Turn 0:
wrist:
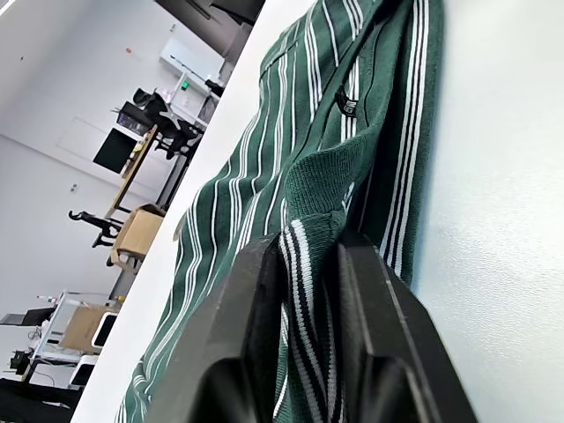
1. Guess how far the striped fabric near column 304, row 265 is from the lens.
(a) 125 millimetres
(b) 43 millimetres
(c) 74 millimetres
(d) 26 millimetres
c
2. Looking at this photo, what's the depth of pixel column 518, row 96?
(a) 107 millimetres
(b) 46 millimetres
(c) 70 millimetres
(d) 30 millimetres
a
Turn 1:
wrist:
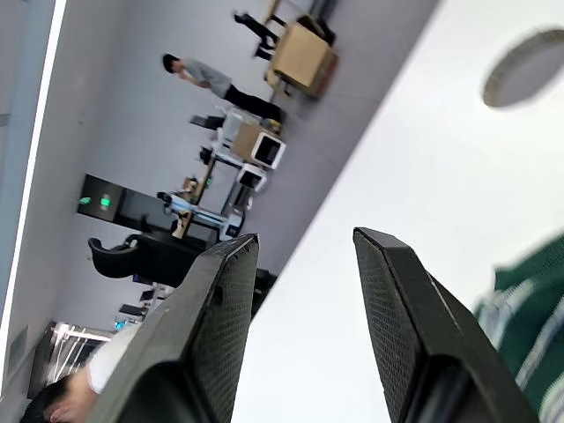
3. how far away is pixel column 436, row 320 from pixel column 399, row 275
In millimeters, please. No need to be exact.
12 millimetres.
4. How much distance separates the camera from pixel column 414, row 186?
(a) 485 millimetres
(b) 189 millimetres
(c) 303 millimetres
c
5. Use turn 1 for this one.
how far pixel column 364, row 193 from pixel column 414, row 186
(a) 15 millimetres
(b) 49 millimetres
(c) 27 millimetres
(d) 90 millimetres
d
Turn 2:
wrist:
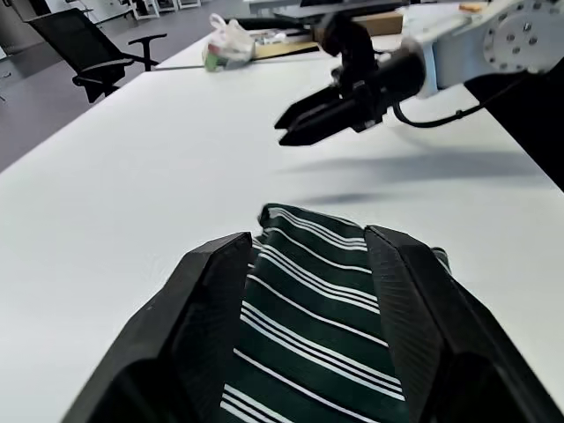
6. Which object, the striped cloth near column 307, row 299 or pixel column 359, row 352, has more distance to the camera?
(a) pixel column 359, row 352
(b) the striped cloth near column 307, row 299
b
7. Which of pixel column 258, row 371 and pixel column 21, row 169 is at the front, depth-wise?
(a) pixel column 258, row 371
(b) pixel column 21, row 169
a
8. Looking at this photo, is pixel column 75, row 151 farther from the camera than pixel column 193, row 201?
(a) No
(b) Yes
b
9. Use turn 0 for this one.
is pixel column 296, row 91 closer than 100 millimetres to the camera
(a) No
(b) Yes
a
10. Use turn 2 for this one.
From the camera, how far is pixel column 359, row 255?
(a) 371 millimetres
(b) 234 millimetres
b
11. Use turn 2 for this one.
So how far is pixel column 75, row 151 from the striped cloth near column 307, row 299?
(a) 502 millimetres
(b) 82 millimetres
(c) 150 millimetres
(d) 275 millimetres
a
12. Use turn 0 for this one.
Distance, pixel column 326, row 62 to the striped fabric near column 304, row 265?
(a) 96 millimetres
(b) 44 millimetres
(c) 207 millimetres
c
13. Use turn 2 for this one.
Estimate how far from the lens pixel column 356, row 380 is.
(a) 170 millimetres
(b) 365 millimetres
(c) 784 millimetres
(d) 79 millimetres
a
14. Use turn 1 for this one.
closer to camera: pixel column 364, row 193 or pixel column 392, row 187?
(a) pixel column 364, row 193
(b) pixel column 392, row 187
b
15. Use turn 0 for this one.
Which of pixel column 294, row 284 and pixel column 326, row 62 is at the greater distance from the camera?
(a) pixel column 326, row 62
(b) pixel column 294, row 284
a
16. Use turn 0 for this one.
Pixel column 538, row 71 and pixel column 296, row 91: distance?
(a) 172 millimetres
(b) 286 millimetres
a
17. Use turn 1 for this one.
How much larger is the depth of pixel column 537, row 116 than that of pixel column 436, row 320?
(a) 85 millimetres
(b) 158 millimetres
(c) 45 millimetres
b
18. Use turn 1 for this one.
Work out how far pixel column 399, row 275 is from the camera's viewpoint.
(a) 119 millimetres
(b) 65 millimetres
b
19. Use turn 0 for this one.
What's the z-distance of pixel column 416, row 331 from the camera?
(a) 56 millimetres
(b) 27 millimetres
a
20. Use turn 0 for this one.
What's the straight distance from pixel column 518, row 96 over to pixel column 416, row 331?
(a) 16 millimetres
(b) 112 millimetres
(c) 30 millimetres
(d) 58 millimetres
b
